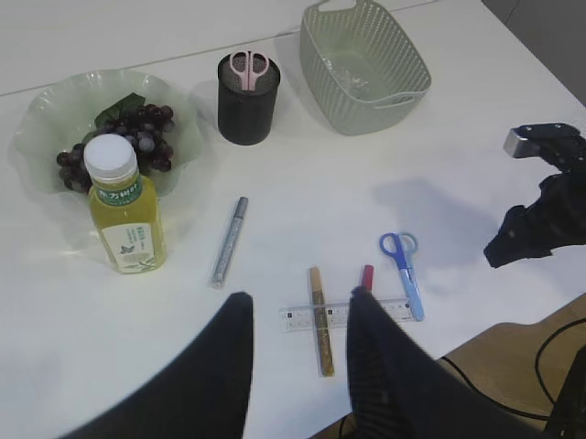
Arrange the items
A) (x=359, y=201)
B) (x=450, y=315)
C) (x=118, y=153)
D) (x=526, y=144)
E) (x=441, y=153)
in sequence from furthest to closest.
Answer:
1. (x=441, y=153)
2. (x=359, y=201)
3. (x=450, y=315)
4. (x=526, y=144)
5. (x=118, y=153)

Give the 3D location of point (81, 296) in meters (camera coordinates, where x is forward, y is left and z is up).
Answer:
(0.512, 0.239, -0.104)

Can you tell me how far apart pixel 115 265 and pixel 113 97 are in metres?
0.25

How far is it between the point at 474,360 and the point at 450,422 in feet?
4.61

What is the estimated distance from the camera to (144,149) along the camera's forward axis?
0.54 metres

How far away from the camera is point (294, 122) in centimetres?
69.7

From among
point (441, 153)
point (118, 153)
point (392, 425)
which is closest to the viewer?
point (392, 425)

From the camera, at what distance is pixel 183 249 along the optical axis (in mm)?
561

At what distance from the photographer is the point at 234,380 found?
0.09 metres

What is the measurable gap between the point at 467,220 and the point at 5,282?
1.953 feet

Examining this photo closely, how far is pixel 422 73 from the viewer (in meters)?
0.68

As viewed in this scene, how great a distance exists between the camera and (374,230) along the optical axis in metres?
0.62

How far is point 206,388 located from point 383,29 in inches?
29.78

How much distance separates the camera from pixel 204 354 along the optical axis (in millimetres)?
86

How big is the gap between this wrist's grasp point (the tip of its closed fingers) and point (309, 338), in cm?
43.1

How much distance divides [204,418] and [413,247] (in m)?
0.58

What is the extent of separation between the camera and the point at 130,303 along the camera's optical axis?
518mm

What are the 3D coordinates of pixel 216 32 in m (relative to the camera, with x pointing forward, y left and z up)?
(0.764, 0.130, 0.291)

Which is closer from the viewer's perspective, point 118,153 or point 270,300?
point 118,153

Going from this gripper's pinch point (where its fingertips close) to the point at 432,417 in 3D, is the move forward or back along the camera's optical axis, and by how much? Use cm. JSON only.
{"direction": "back", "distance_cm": 5.4}

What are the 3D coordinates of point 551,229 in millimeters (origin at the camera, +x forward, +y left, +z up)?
(415, -236, -22)

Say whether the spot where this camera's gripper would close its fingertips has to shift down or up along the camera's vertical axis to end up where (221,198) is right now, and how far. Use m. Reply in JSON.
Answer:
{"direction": "up", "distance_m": 0.040}

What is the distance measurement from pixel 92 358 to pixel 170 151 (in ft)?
0.85

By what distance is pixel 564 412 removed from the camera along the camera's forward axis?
1.838 ft

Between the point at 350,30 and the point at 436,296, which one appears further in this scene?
the point at 350,30

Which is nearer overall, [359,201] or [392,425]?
[392,425]

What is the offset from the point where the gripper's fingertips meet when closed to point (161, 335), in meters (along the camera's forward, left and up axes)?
(0.386, 0.150, -0.114)
